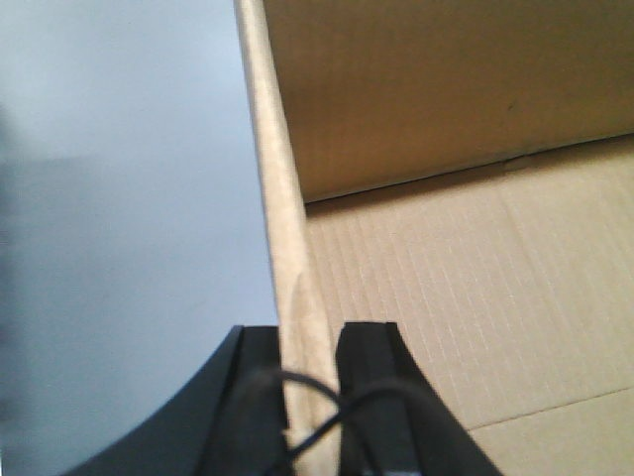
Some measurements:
[request] More than 5 inches between the camera and point (602, 40)?
[reply] yes
[request] Answer this for the image: point (303, 86) closer to the camera than point (389, 168)?
[reply] yes
[request] Calculate the distance from point (504, 55) to point (256, 59). Give it in inches.
[reply] 6.0
[request] How far is point (552, 305) from me, looking through this camera in inches?
[reply] 12.1
[request] Work out how far point (350, 81) is from the camera's viewpoint. Give it in inches.
[reply] 8.6
[request] Of point (256, 59) and point (504, 55), which has the smaller depth?
[reply] point (256, 59)
